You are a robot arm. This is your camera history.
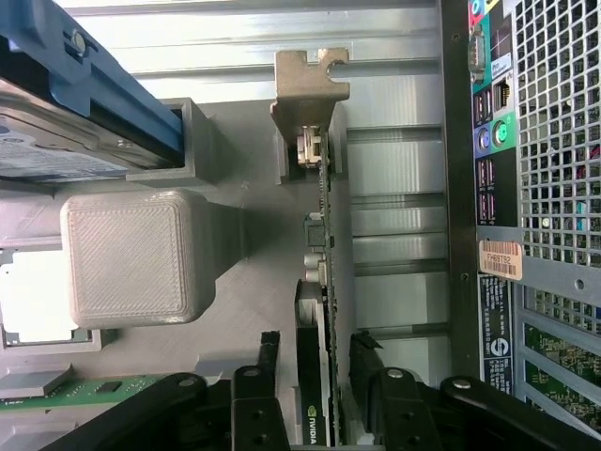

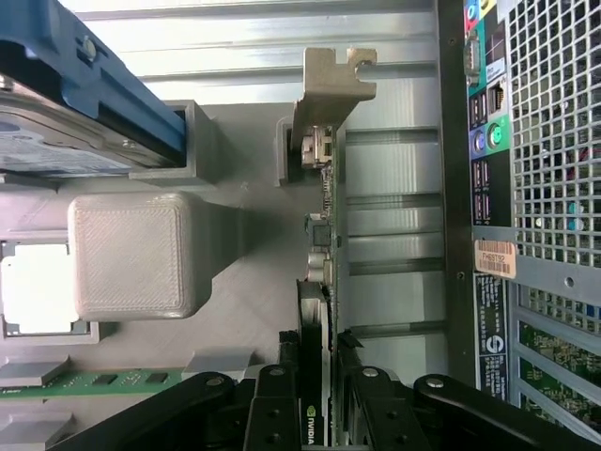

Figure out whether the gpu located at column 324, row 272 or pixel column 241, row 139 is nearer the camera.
the gpu located at column 324, row 272
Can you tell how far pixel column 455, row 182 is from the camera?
20.9 centimetres
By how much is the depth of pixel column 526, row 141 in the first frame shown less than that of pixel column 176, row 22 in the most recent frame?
6.0 centimetres
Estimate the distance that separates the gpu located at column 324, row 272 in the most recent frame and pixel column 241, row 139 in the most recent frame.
11.0 centimetres
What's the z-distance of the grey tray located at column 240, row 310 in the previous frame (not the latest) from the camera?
21.7 centimetres
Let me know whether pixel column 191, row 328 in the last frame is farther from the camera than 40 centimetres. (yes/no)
no
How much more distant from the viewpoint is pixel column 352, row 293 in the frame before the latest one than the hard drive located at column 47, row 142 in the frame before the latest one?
10.1 centimetres
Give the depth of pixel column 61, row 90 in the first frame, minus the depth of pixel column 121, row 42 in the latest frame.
-13.6 centimetres
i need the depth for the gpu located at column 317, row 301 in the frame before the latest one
14.5 centimetres
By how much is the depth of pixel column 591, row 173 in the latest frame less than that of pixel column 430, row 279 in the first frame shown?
9.7 centimetres
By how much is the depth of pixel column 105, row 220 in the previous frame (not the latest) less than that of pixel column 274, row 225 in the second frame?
14.6 centimetres
